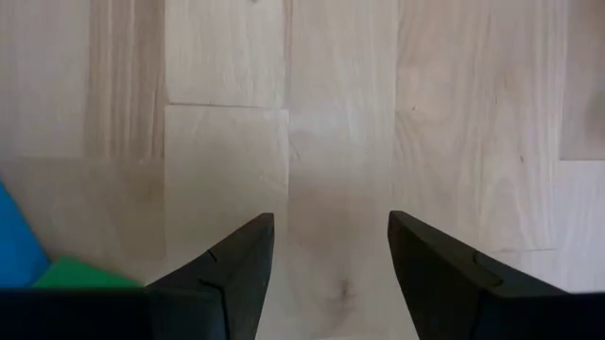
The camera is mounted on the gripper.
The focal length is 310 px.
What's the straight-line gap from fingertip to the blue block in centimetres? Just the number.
9.9
